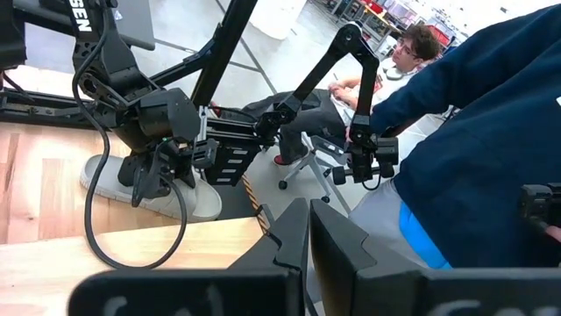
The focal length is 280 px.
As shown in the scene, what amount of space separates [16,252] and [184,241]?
162 millimetres

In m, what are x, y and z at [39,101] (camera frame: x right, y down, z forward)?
(-0.473, -0.115, 0.544)

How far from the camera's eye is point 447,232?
2.044 feet

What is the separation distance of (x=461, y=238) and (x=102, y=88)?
2.323 feet

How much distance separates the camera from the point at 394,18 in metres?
4.679

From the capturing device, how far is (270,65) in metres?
3.393

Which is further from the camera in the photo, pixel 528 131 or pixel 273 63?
pixel 273 63

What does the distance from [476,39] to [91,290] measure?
726 millimetres

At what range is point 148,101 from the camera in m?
0.384

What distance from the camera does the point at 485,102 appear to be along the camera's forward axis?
54.2cm

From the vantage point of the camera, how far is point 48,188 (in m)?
0.467

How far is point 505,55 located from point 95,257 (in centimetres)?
71.8

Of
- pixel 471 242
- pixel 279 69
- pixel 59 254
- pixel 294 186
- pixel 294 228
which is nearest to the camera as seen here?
pixel 294 228

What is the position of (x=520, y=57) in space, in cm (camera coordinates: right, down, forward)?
(42.8, -18.6, 50.6)

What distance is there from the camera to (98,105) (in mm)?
400

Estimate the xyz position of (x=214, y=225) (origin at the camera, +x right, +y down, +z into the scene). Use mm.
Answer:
(-98, 92, 405)

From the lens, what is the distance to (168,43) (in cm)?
255.6

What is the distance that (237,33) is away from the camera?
1.802 feet

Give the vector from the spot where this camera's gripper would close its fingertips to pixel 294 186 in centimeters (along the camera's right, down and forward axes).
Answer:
(8.1, 19.0, 221.1)

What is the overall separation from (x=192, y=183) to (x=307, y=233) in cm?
51.2

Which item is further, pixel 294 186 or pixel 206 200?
pixel 294 186

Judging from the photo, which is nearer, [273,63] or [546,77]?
[546,77]

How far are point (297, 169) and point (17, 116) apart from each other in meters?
1.983

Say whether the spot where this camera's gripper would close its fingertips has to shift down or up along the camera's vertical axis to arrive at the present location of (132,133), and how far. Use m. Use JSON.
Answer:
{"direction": "up", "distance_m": 0.059}

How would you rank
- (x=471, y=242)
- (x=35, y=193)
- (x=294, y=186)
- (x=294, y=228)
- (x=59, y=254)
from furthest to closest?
(x=294, y=186) → (x=471, y=242) → (x=35, y=193) → (x=59, y=254) → (x=294, y=228)

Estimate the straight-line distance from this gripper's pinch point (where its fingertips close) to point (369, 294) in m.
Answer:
0.059

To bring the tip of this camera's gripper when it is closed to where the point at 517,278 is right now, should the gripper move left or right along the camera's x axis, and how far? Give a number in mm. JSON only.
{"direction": "right", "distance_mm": 19}
